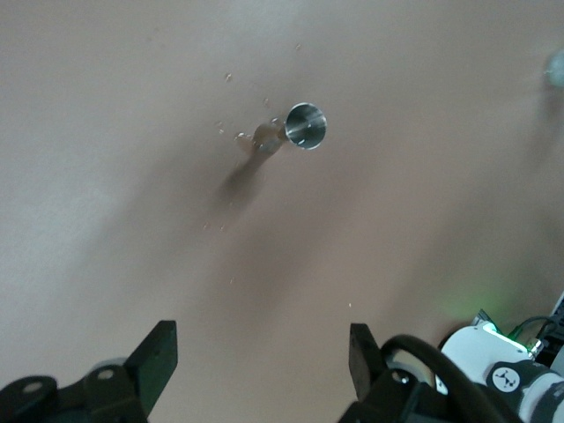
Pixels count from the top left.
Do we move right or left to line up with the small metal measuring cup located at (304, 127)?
Right.
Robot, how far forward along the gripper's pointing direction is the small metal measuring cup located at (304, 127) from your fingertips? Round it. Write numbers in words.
Twenty-two centimetres.
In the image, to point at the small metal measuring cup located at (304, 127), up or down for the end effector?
Up.
